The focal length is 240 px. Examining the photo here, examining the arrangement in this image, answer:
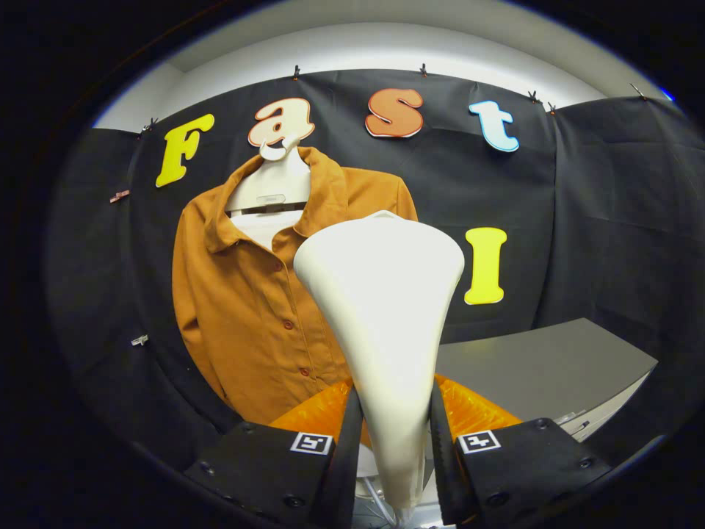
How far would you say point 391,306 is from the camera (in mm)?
111

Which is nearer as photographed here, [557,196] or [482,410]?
[482,410]

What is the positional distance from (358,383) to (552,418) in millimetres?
334

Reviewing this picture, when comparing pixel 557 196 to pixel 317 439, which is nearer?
pixel 317 439

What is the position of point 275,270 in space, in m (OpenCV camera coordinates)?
(-0.110, 0.008, 0.329)

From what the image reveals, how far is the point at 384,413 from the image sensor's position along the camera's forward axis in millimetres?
98

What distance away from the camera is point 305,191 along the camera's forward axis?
32.9 cm

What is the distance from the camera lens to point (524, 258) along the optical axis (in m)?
0.769

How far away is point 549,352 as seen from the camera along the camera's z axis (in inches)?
13.17

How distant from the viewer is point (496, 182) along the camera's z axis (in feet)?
2.319

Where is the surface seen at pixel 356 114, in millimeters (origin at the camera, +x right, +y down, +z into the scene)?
(-16, -577, 660)

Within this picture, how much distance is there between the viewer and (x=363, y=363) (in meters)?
0.108

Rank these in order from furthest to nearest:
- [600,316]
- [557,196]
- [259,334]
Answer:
[557,196] > [600,316] > [259,334]

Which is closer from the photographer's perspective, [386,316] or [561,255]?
[386,316]

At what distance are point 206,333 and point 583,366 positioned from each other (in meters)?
0.685

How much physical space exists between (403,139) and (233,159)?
1.876ft

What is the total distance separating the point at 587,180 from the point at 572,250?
1.172ft

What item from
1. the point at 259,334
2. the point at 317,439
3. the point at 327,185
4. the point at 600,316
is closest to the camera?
the point at 317,439

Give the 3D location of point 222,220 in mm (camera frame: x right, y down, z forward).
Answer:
(-188, -72, 304)

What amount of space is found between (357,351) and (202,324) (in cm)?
35.0

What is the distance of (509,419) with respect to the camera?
0.210ft

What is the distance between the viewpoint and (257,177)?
33.0 cm

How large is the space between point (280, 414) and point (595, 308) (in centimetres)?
111.5
